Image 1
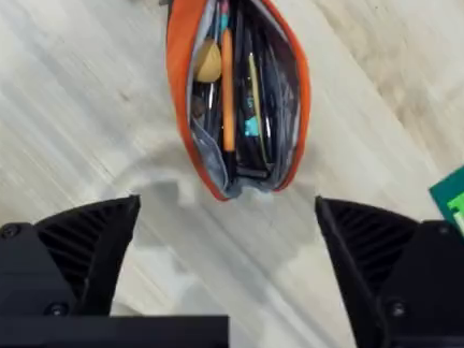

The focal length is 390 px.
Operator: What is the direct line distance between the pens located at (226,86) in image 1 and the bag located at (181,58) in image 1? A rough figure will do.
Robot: approx 3 inches
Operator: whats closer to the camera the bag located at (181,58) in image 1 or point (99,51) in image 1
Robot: The bag located at (181,58) in image 1.
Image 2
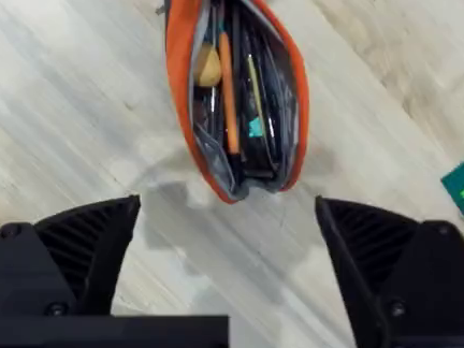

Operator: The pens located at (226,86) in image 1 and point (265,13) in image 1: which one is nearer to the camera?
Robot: Point (265,13) in image 1 is closer to the camera.
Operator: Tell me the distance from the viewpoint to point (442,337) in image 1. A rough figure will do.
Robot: It's 4 inches away.
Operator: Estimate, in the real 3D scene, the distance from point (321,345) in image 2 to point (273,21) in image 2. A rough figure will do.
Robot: I get 14 inches.
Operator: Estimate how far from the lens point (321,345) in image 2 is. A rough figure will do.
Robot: It's 18 inches away.
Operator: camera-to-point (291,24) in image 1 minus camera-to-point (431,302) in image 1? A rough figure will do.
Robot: It's 12 inches deeper.
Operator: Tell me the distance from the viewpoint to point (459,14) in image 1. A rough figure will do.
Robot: Approximately 17 inches.
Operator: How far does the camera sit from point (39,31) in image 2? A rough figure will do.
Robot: Around 15 inches.
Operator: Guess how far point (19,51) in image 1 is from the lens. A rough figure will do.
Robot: The camera is 15 inches from point (19,51) in image 1.
